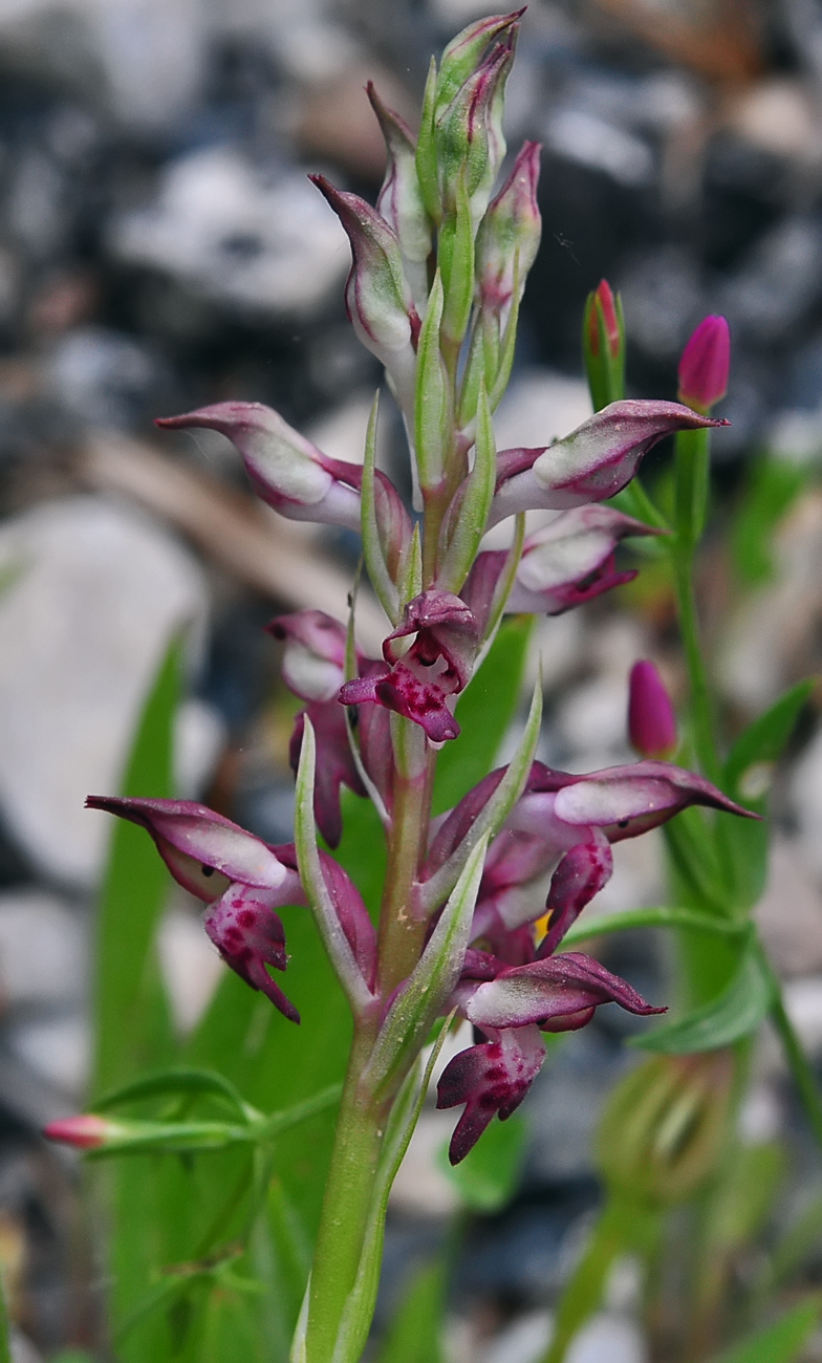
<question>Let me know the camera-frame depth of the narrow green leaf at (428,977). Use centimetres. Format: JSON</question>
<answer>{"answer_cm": 13.7}</answer>
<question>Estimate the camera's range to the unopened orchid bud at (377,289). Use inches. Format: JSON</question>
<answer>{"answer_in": 5.7}</answer>
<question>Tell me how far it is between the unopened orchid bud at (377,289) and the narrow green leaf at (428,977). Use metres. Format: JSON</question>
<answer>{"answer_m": 0.047}</answer>
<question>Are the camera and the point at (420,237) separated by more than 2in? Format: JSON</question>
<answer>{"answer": true}</answer>
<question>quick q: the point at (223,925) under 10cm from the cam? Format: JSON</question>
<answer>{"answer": false}</answer>
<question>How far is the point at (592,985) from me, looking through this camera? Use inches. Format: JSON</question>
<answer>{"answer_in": 5.5}</answer>
